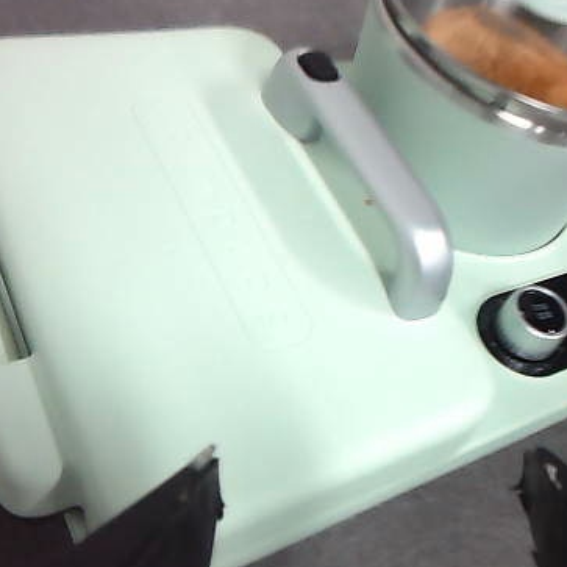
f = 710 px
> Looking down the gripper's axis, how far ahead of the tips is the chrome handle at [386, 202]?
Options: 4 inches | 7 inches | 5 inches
7 inches
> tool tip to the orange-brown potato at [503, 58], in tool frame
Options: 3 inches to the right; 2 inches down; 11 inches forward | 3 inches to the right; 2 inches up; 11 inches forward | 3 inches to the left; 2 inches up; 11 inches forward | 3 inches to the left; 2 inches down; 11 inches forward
3 inches to the right; 2 inches up; 11 inches forward
